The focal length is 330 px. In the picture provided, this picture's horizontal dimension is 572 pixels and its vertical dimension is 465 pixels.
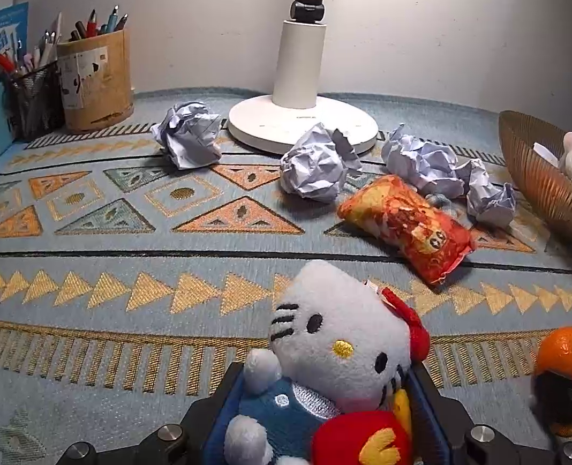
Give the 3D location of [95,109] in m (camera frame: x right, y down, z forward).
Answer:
(-0.228, -0.153, 0.326)

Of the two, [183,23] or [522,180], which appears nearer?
[522,180]

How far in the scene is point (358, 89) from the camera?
0.408 metres

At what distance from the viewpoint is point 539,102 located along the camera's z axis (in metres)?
0.380

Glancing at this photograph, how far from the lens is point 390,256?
0.201 m

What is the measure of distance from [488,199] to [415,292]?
0.109 m

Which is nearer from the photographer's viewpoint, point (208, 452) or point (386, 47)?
point (208, 452)

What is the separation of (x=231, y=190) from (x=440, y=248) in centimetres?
15.3

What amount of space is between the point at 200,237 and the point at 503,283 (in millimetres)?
207

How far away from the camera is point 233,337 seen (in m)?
0.150

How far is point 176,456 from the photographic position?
6.4cm

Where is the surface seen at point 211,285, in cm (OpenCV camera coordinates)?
(-4.1, 2.8, 17.4)

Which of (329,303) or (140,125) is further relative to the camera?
(140,125)

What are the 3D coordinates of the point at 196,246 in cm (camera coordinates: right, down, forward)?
(-5.5, 0.7, 19.8)

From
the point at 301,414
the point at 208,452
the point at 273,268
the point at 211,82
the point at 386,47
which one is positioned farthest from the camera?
the point at 211,82

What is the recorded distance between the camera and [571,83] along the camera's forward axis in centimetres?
34.4

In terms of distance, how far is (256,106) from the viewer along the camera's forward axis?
34.6 cm

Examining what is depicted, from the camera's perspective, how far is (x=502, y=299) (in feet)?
0.586

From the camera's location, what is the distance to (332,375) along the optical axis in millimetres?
95

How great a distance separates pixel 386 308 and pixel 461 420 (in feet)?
0.159

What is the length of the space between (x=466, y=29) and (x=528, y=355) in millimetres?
412

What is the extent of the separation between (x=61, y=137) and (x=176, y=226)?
0.279 metres

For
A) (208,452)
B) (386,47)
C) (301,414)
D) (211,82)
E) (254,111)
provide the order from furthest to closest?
1. (211,82)
2. (386,47)
3. (254,111)
4. (301,414)
5. (208,452)
